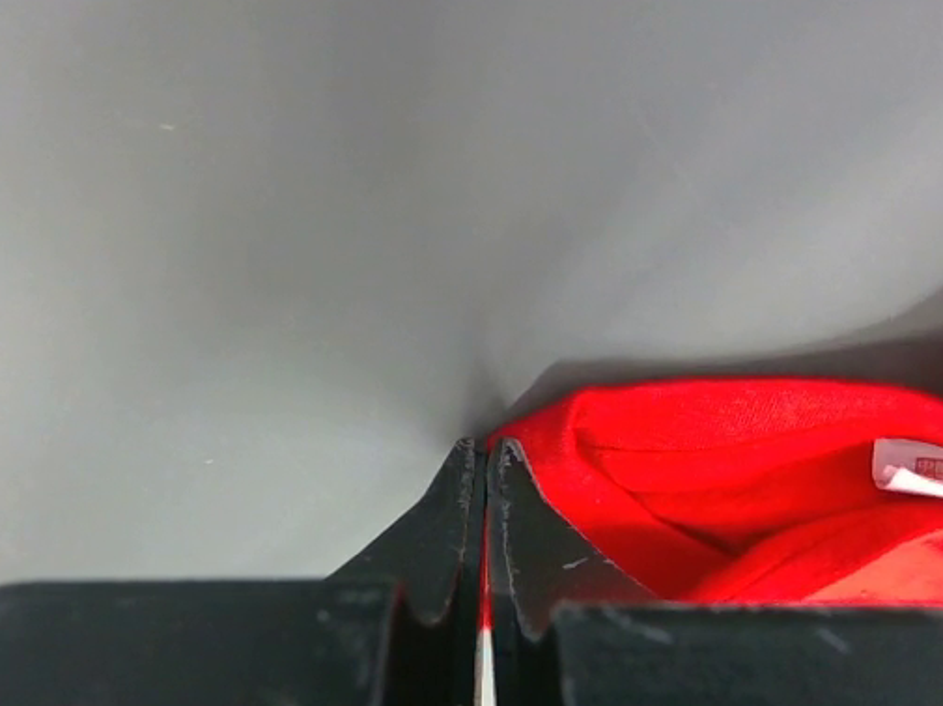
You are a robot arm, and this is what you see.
**Question:** To push the red cloth at 727,490 out of the shot without it ever being centred, should the camera turn right or left?
[A] right
[B] left
**Answer:** B

**Question:** Of the two upright gridlines in a rule-of-thirds overlay, which one, right or left, is closer to the red cloth at 727,490?
[A] left
[B] right
**Answer:** B

